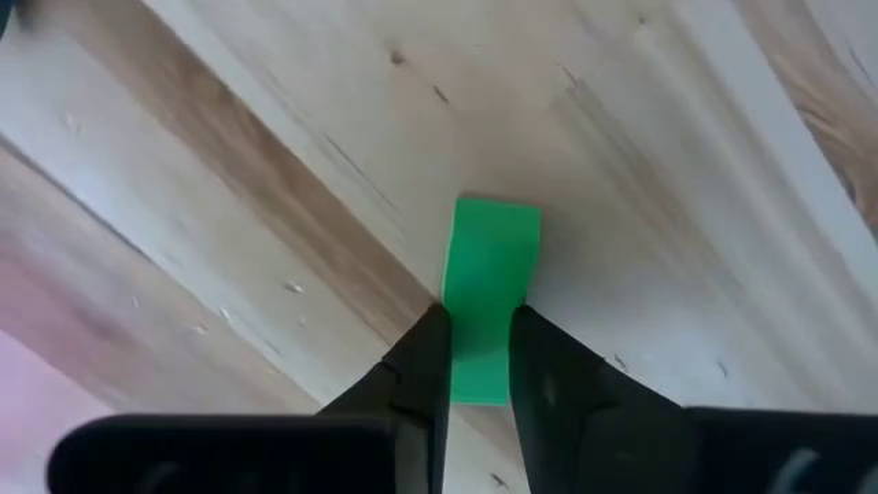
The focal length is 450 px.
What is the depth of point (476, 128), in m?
0.10
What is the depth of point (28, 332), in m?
0.11
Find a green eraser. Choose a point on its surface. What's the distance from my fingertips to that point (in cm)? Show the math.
Where the fingertips would meet: at (483, 328), depth ≈ 11.0 cm
Green eraser: at (495, 227), depth ≈ 9.7 cm
Forward = object depth - fingertip depth = 9.7 - 11.0 = -1.3 cm
Right of the fingertips ≈ 0.2 cm
Down from the fingertips ≈ -2.4 cm
Distance = √(forward² + right² + down²) = √((-1.3)² + 0.2² + (-2.4)²) = 2.7 cm
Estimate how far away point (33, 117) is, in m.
0.09
